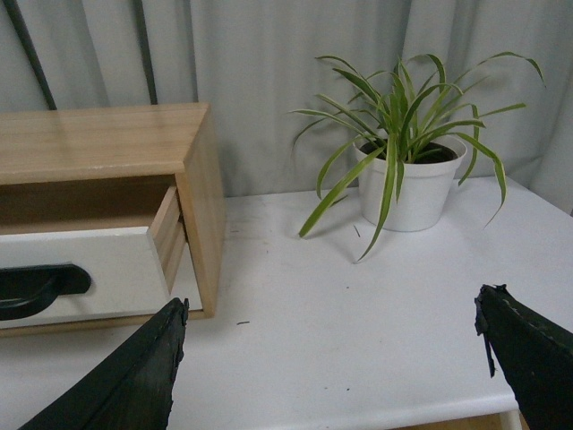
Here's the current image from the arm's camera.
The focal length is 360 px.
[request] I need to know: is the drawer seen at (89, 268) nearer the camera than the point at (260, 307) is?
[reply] yep
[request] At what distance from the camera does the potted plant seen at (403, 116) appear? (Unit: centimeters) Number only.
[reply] 54.5
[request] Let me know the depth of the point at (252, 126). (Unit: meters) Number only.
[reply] 0.645
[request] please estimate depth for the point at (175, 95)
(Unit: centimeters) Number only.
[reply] 58.3
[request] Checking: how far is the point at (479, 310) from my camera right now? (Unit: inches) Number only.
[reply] 3.9
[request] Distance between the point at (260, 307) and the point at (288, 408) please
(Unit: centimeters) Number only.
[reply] 14.2
